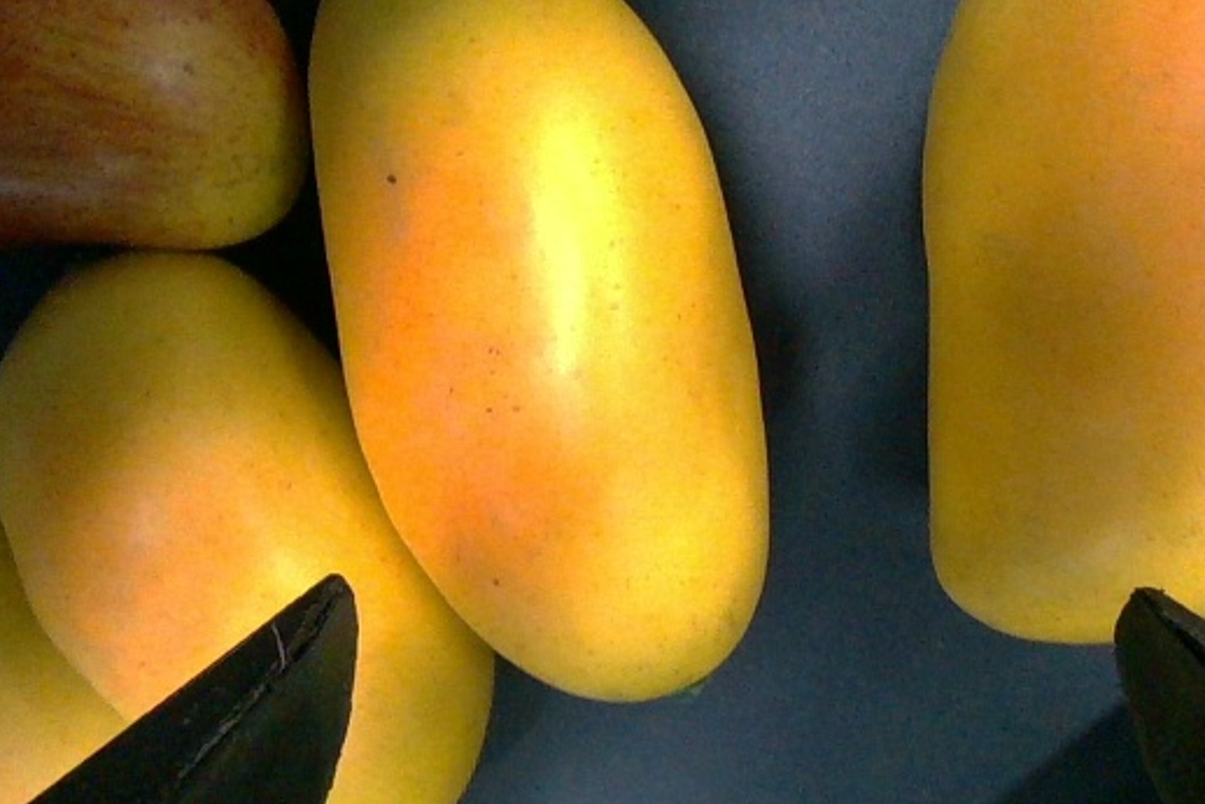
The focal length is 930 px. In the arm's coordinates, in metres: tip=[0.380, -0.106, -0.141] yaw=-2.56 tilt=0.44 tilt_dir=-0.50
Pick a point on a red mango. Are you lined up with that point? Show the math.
Red mango: pixel (80, 50)
Spot straight below the gripper: (767, 531)
Error right in the image: about -0.096 m
Error up in the image: about 0.067 m
Image right, in the arm's axes = (cos(yaw), sin(yaw)) = (cos(-2.56), sin(-2.56)) = (-0.836, -0.549)
Image up, in the arm's axes = (-sin(yaw), cos(yaw)) = (0.549, -0.836)
Move = error right * image right + error up * image up = -0.096 * (-0.836, -0.549) + 0.067 * (0.549, -0.836) = (0.117, -0.003) m
New position = tip + move = (0.380, -0.106) + (0.117, -0.003) = (0.497, -0.109) m
Length of the move = sqrt(0.117^2 + (-0.003)^2) = 0.117 m
Lined up (within 0.02 m)? 0.117 >= 0.02, so no
